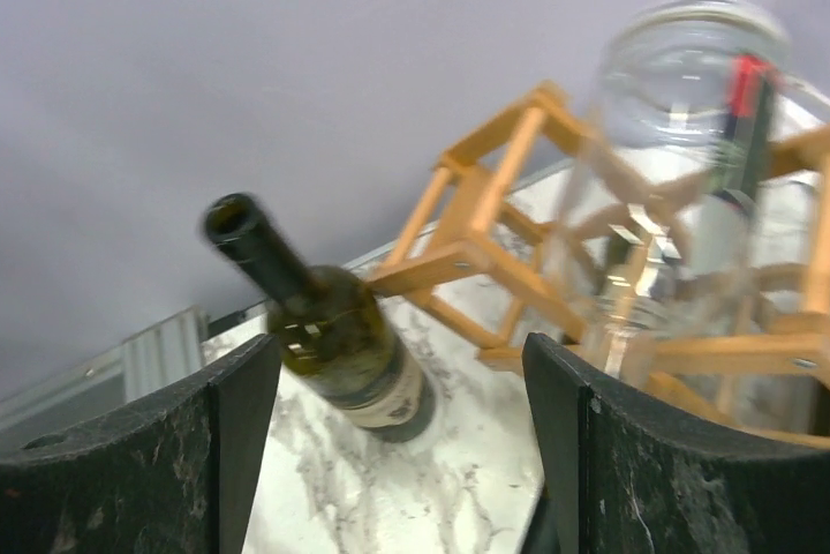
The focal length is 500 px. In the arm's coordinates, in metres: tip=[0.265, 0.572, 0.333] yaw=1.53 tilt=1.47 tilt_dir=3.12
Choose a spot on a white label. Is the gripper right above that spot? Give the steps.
White label: pixel (392, 409)
Where the gripper would land: (493, 515)
Offset right in the picture ≈ -0.062 m
Offset up in the picture ≈ 0.061 m
Picture right, in the arm's axes = (cos(yaw), sin(yaw)) = (cos(1.53), sin(1.53)) = (0.041, 0.999)
Picture up, in the arm's axes = (-sin(yaw), cos(yaw)) = (-0.999, 0.041)
Move = offset right × picture right + offset up × picture up = -0.062 × (0.041, 0.999) + 0.061 × (-0.999, 0.041) = (-0.063, -0.059) m
Goal = tip + move = (0.265, 0.572) + (-0.063, -0.059) = (0.202, 0.513) m
Distance to move = √((-0.063)² + (-0.059)²) = 0.086 m
Lined up (within 0.02 m)? 0.086 ≥ 0.02, so no
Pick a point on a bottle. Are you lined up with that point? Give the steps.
Bottle: pixel (345, 352)
Where the gripper would land: (493, 515)
Offset right in the picture ≈ -0.068 m
Offset up in the picture ≈ 0.064 m
Picture right, in the arm's axes = (cos(yaw), sin(yaw)) = (cos(1.53), sin(1.53)) = (0.041, 0.999)
Picture up, in the arm's axes = (-sin(yaw), cos(yaw)) = (-0.999, 0.041)
Move = offset right × picture right + offset up × picture up = -0.068 × (0.041, 0.999) + 0.064 × (-0.999, 0.041) = (-0.067, -0.065) m
Goal = tip + move = (0.265, 0.572) + (-0.067, -0.065) = (0.198, 0.507) m
Distance to move = √((-0.067)² + (-0.065)²) = 0.093 m
Lined up (within 0.02 m)? 0.093 ≥ 0.02, so no
